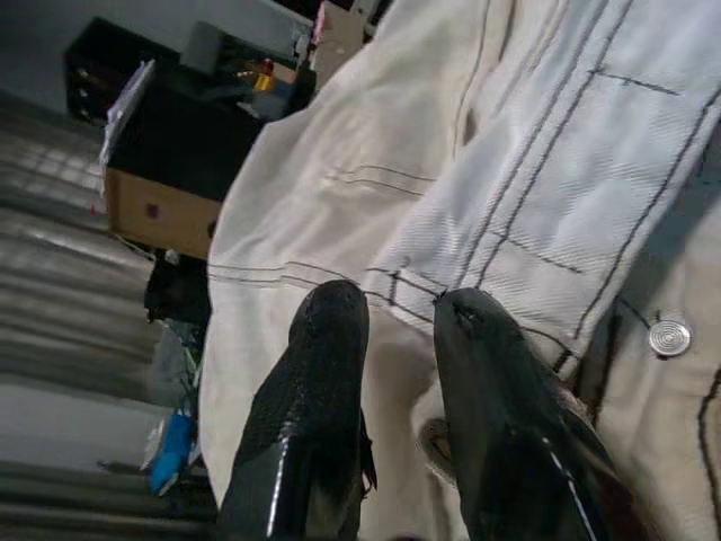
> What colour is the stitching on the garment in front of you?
The stitching is dark, close to black.
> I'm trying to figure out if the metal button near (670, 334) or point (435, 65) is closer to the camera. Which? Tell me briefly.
Going with the metal button near (670, 334).
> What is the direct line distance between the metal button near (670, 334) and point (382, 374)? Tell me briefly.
They're about 6.3cm apart.
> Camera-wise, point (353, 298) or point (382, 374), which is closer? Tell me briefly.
Point (353, 298) is nearer.
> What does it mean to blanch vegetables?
Boil them briefly, then cool them quickly in ice water.
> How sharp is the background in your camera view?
Somewhat blurry
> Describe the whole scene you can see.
My two black gripper fingers are at a pale garment with contrasting seams and a round metal fastener. In the background to the left there are boxes and assorted clutter, with a grey, ridged surface beyond them. The view is tilted.
